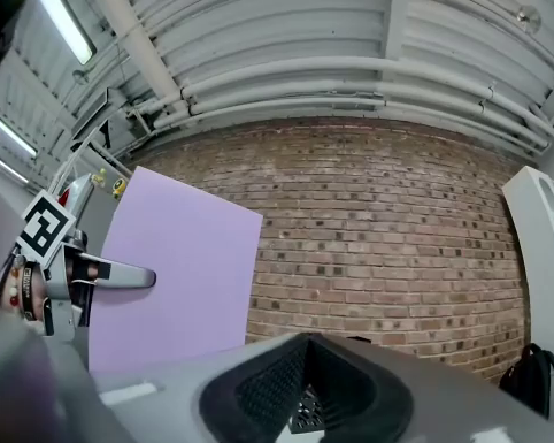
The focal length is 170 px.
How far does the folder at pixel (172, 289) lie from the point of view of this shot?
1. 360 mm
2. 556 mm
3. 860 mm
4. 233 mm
4.
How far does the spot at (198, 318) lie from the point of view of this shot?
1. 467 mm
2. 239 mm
2.
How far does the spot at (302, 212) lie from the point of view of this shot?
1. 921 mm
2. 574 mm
1.
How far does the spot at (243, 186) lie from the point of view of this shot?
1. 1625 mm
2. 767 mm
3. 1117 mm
3.
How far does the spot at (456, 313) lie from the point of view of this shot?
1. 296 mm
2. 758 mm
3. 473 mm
3.
